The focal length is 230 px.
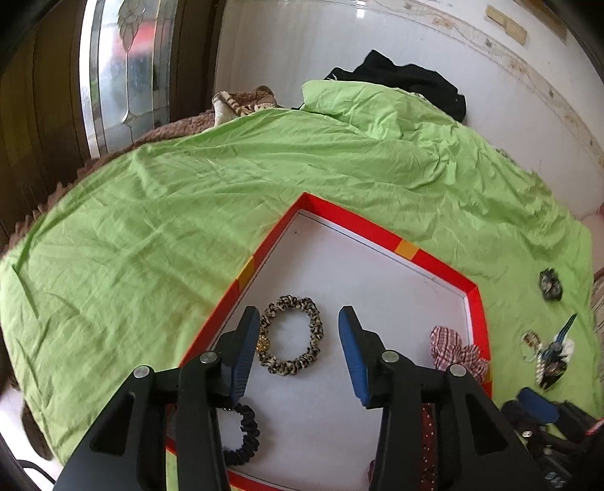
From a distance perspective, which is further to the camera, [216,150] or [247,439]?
[216,150]

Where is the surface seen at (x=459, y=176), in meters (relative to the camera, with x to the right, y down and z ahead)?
(0.365, -0.173, 0.418)

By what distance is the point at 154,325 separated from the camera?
14.4 cm

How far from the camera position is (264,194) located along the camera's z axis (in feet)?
0.900

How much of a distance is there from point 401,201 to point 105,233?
1.414ft

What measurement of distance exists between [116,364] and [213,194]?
20.3cm

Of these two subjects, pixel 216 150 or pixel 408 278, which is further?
pixel 216 150

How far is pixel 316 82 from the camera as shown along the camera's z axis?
49.1 centimetres

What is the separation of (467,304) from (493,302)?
8.0cm

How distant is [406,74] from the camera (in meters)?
0.462

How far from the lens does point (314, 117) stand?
445 mm

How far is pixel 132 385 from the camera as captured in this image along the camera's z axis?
5.4 cm

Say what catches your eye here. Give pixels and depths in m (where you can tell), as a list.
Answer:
- glass-panelled door [113, 76]
- red-rimmed tray [350, 219]: 0.257 m
- leopard-print scrunchie [292, 334]: 0.171 m
- grey scrunchie [550, 284]
- black scrunchie [243, 434]: 0.112 m
- red-checked scrunchie [455, 347]: 0.163 m

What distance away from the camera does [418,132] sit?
45.1 cm

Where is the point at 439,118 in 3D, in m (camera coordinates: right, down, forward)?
(0.351, -0.339, 0.434)

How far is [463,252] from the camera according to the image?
32.3cm

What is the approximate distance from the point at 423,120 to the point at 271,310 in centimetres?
56.3

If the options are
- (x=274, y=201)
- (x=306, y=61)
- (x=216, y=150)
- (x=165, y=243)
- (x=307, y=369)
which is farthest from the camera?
(x=306, y=61)
